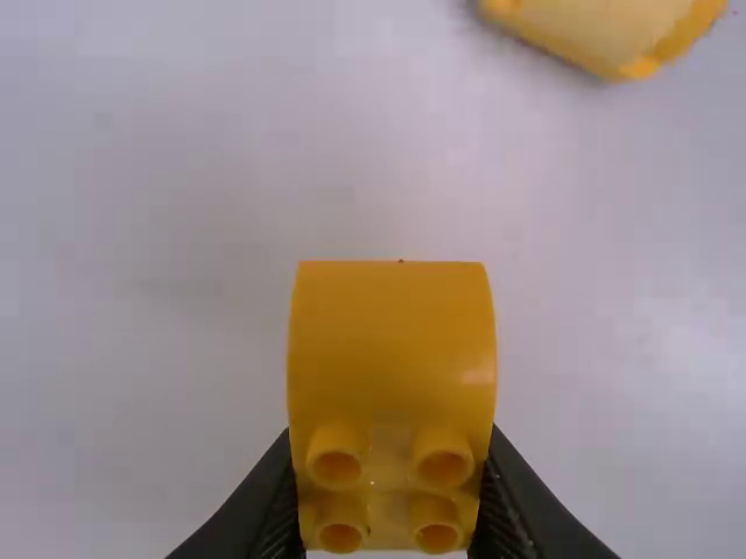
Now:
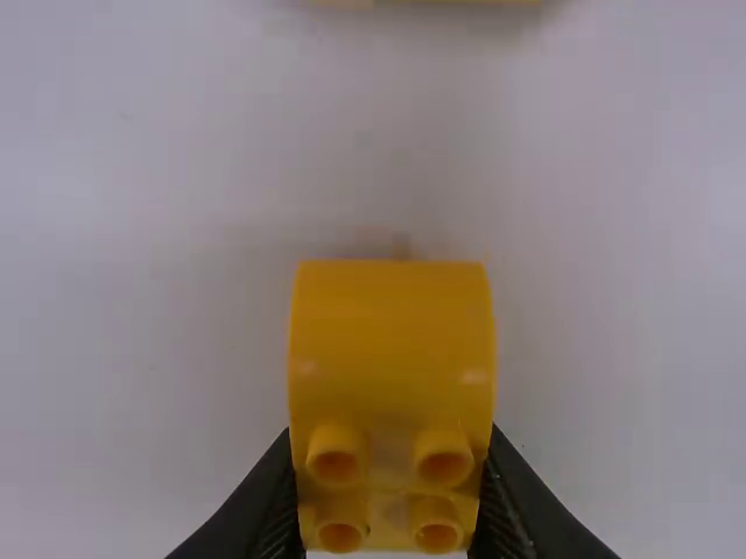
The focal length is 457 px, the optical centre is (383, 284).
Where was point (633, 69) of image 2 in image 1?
[631, 143]
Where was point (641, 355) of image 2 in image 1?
[588, 308]
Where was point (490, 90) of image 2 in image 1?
[560, 126]
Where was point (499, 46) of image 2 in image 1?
[572, 105]
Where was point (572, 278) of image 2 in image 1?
[567, 249]
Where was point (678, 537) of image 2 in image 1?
[573, 440]
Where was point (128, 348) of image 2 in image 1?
[276, 208]
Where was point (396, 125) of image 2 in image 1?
[506, 126]
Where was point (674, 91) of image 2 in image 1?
[646, 161]
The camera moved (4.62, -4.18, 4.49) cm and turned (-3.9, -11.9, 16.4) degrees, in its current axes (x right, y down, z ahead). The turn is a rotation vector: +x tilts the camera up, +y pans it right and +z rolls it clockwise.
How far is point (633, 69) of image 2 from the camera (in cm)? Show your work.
Same point in image 1: (631, 143)
Lens distortion: small
With the camera's turn undone = (631, 143) rotated by (3.9, 11.9, -16.4) degrees = (713, -6)
Shift in x = 713 - 633 = 80 px
Pixels from centre = 713 - 383 = 330 px
Depth = (focal length * move right - pixels from centre * move ahead) / shift = (457 * 4.62 - 330 * 4.49) / 80 = (2111.34 - 1481.7) / 80 = 629.64 / 80 = 7.9 cm
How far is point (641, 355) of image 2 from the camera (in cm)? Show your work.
Same point in image 1: (588, 308)
Lens distortion: small
With the camera's turn undone = (588, 308) rotated by (3.9, 11.9, -16.4) degrees = (709, 197)
Shift in y = 197 - 355 = -158 px
Pixels from centre = 197 - 284 = -87 px
Depth = (focal length * move down - pixels from centre * move ahead) / shift = (457 * (-4.18) - (-87) * 4.49) / (-158) = (-1910.26 - (-390.63)) / (-158) = -1519.63 / (-158) = 9.6 cm
